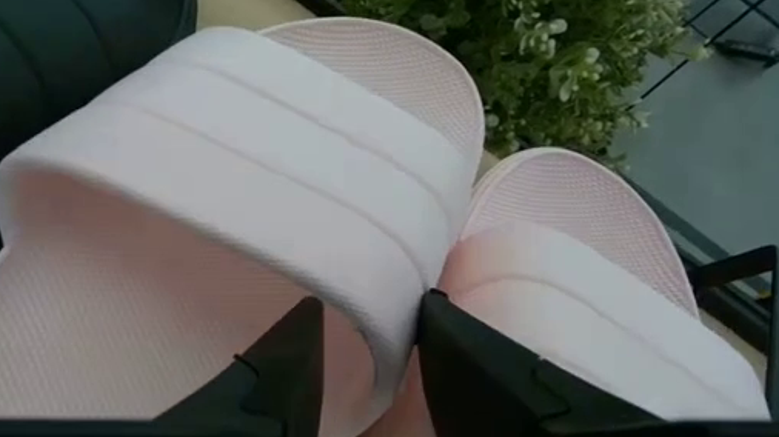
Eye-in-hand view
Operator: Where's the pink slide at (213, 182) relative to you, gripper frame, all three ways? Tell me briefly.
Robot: It needs 3.2 centimetres to the left, 3.0 centimetres up and 0.1 centimetres forward.
